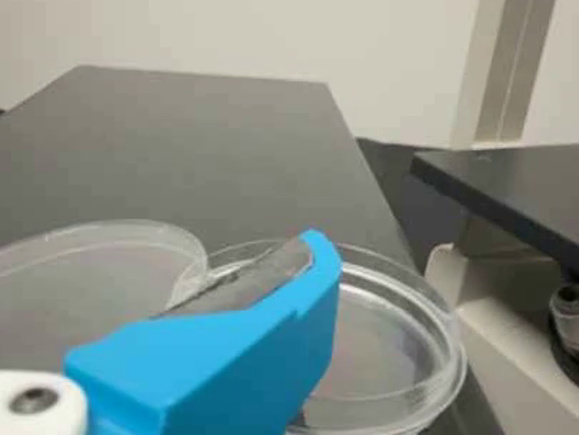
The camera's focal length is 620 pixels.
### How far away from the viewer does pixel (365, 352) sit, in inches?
8.4 in

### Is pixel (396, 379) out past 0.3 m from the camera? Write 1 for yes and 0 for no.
0

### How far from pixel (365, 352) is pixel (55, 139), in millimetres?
273 mm

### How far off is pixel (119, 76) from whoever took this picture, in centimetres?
58.7 cm

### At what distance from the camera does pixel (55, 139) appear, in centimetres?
39.7 cm

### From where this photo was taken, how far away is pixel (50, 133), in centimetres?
40.9 cm

